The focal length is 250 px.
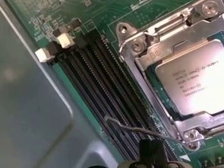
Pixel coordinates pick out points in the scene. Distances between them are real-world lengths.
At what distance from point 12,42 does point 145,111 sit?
0.101 metres

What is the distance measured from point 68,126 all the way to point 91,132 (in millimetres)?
23

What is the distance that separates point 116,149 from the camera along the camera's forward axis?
7.98 inches

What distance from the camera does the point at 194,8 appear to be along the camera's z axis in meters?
0.133

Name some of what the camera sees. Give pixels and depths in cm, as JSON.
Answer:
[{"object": "metal-framed socket", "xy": [139, 47], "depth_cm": 15.3}, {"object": "cpu", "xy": [205, 76], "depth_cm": 14.5}]

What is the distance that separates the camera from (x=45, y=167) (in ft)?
0.511

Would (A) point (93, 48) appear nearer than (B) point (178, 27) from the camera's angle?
No

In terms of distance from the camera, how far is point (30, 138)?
15.6 centimetres

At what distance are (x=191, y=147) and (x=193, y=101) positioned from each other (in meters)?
0.043

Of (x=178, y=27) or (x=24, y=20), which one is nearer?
(x=178, y=27)

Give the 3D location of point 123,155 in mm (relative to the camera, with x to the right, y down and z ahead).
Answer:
(9, 55, 201)

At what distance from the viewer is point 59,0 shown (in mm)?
163

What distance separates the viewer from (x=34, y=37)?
0.182 m

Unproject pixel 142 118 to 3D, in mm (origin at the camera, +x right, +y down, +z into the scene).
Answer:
(22, 24, 180)

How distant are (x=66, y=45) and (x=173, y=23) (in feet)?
0.210

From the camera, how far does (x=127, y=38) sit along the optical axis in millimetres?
154

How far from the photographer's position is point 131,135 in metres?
0.190
